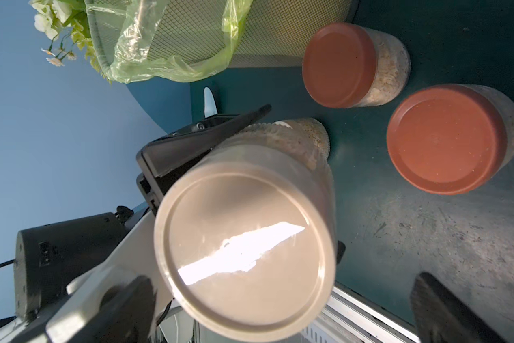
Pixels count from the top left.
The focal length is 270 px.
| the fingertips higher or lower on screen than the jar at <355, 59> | lower |
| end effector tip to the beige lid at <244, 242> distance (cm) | 2 |
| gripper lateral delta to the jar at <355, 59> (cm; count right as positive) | 7 |
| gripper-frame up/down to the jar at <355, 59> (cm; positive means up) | 3 |
